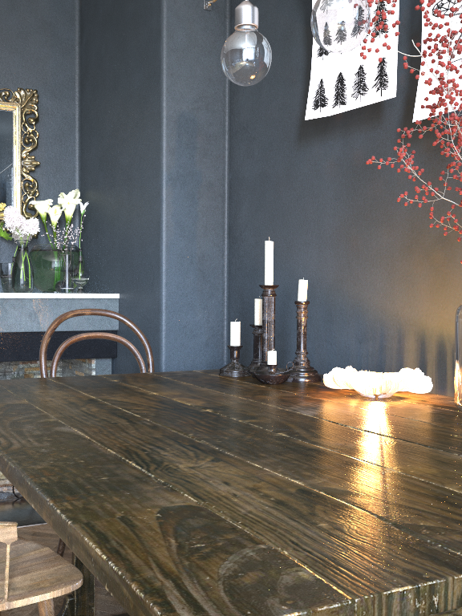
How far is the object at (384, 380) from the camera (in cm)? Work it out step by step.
Edges: (323, 381), (432, 383)
Real size ≈ 26.5 cm
Apparent size = √((432 - 323)² + (383 - 381)²) = 109 px
Focal length ≈ 710 px
Distance from the camera = focal length · real size / apparent size = 710 · 26.5 / 109 = 172.6 cm
